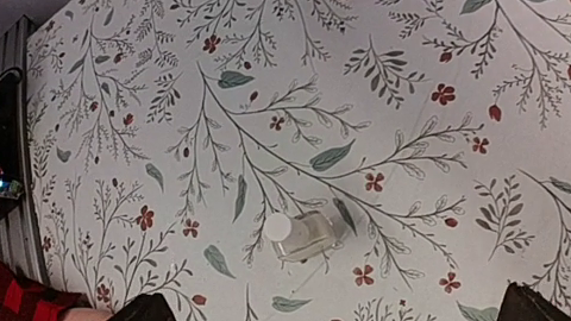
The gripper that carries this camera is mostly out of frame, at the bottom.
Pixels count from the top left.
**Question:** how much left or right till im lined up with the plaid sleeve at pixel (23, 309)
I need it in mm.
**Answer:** Left by 249 mm.

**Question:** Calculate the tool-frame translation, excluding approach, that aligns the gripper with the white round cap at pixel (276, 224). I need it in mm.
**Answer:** Left by 27 mm, down by 51 mm.

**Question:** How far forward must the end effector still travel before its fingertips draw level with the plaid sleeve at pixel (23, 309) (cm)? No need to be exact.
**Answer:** 9 cm.

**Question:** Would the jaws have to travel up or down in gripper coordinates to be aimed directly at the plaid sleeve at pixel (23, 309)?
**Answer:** Down.

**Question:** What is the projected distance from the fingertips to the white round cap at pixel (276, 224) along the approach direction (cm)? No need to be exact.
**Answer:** 10 cm.

